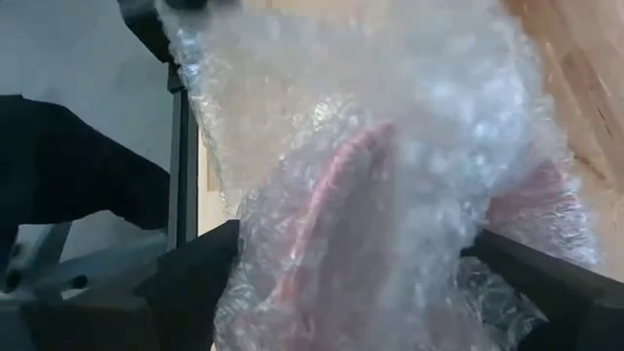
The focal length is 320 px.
Which is farther away in this picture, the surface at 232,331 or the surface at 554,22? Answer in JSON.

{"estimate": "surface at 554,22"}

Work out which of the surface at 564,121 and the surface at 470,237 is closer to the camera. Answer in JSON.

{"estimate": "surface at 470,237"}

Which is closest to the camera between the surface at 549,203 and the surface at 594,78? Answer in JSON.

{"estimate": "surface at 549,203"}

